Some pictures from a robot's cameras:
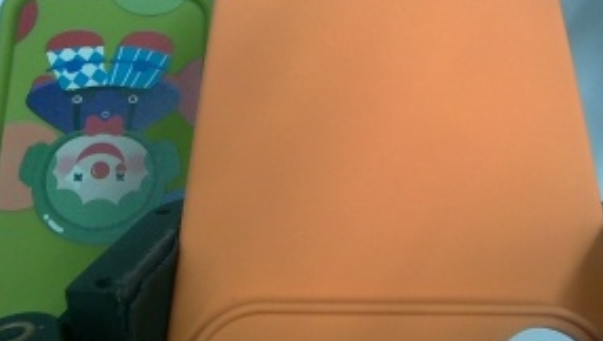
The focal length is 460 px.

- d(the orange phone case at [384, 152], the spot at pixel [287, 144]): 1.7 centimetres.
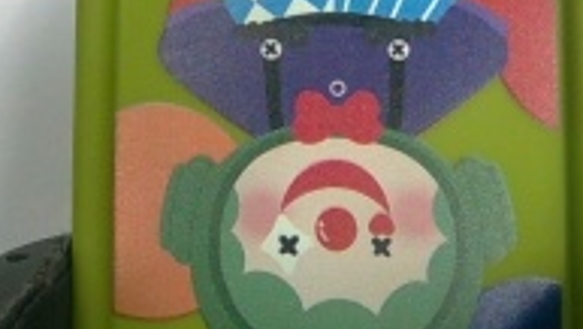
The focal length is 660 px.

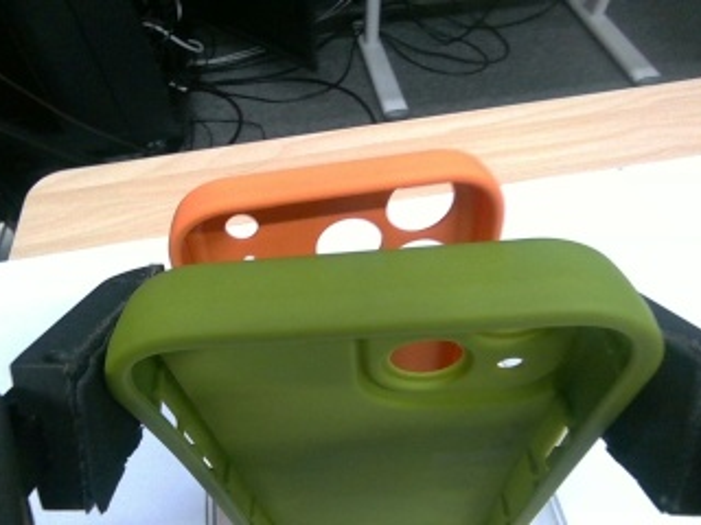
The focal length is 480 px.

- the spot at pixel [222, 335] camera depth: 6.2 centimetres.
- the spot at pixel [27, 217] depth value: 32.4 centimetres.
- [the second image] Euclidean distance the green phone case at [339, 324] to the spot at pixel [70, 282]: 3.4 centimetres.
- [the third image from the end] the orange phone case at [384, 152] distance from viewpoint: 7.7 centimetres.
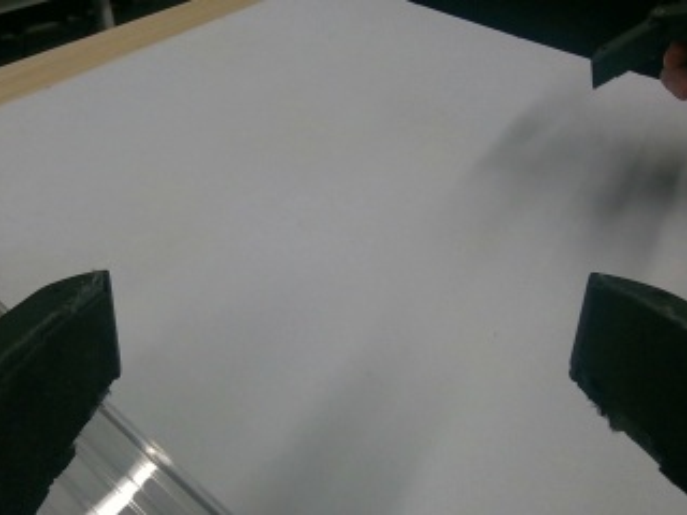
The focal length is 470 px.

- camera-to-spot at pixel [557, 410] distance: 22.9 centimetres.
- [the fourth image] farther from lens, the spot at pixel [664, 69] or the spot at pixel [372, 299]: The spot at pixel [664, 69].
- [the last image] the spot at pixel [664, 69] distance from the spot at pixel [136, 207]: 34.0 centimetres.
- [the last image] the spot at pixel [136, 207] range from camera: 27.4 centimetres.
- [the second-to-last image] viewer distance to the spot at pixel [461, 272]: 6.6 centimetres.
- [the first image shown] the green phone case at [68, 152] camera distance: 15.9 centimetres.
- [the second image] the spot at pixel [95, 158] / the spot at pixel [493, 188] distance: 5.0 centimetres.
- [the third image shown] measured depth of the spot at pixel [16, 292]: 26.7 centimetres.
